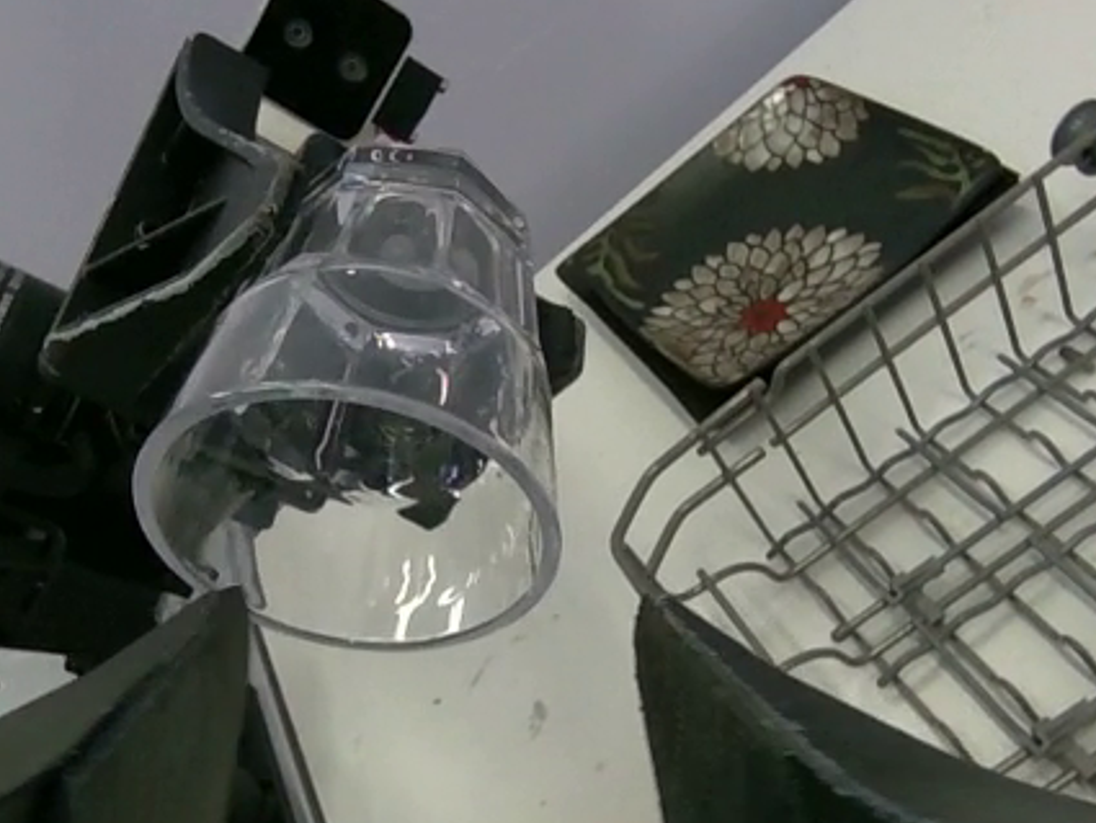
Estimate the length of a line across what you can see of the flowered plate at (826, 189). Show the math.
Actual size ≈ 20.4 cm
Edge pixels: (630, 341), (915, 119)
Size in the image = sqrt((915 - 630)^2 + (341 - 119)^2) = 361 px
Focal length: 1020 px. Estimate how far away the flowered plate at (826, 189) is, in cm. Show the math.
Depth = focal length * actual size / size in the image = 1020 * 20.4 / 361 = 57.6 cm
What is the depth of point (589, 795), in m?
0.48
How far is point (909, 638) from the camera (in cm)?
43.1
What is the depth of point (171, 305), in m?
0.19
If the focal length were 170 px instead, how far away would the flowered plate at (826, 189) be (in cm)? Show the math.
Depth = focal length * actual size / size in the image = 170 * 20.4 / 361 = 9.6 cm
